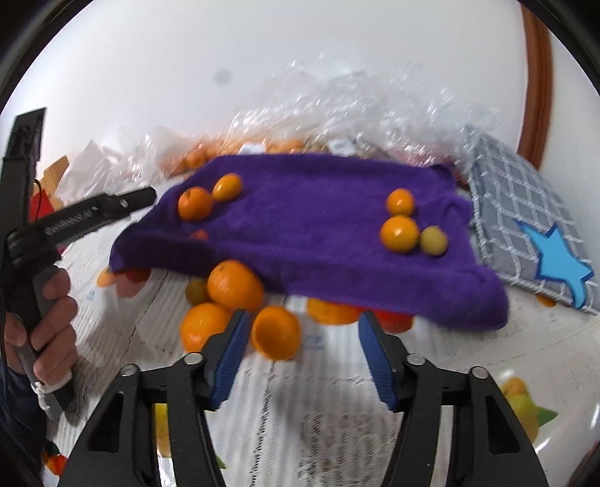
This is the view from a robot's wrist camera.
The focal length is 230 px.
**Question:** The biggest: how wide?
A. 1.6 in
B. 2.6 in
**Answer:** A.

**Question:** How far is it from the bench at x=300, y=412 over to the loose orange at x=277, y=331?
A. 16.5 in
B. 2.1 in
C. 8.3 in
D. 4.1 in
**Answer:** B.

